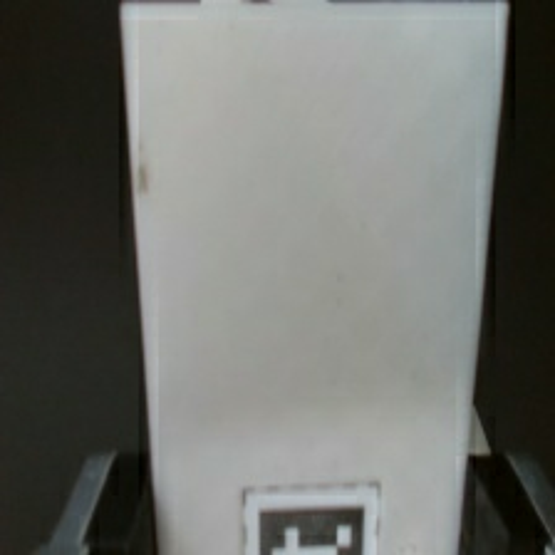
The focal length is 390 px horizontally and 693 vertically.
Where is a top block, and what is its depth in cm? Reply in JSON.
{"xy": [298, 249], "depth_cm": 5.5}
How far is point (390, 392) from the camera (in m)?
0.068
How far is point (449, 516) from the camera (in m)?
0.074
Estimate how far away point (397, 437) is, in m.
0.071
